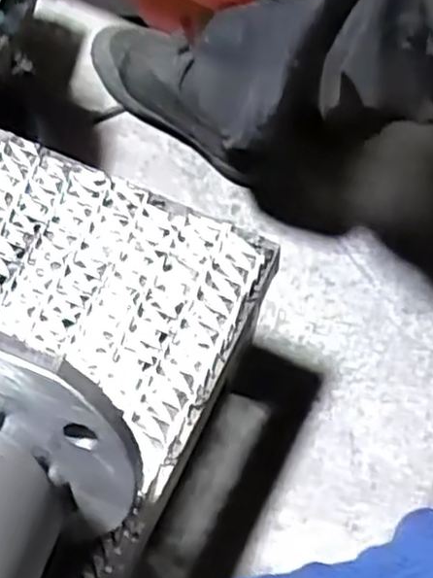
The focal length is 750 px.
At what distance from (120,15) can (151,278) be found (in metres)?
0.440

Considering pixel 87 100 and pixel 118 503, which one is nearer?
pixel 118 503

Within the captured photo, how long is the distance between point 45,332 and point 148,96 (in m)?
0.349

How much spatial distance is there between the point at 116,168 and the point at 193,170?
8.1 centimetres

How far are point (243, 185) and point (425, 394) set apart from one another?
27.8cm

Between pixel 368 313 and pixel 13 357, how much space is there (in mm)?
473

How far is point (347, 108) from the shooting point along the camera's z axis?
530mm

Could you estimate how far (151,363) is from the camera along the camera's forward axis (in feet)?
1.649

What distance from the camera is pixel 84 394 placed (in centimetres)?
33.9

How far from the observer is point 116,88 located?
79.9 cm

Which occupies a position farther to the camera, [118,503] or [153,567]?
[153,567]

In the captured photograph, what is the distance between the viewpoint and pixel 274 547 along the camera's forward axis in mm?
647

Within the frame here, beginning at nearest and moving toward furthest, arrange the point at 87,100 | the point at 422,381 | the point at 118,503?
the point at 118,503 → the point at 422,381 → the point at 87,100

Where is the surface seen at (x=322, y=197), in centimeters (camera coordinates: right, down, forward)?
(10.8, -9.2, 79.3)

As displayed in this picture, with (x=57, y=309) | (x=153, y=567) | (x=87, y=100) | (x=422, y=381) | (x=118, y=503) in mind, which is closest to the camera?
(x=118, y=503)

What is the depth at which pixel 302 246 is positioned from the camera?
76.9cm

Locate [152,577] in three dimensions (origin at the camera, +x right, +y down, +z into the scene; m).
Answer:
(-0.056, 0.254, 0.634)

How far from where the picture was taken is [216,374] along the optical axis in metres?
0.502

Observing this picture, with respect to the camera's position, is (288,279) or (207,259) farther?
(288,279)

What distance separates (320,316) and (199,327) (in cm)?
25.7

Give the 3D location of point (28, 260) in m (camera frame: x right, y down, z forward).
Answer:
(-0.135, -0.020, 0.530)

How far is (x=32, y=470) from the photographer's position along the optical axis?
34.1cm

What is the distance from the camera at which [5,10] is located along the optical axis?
0.689m
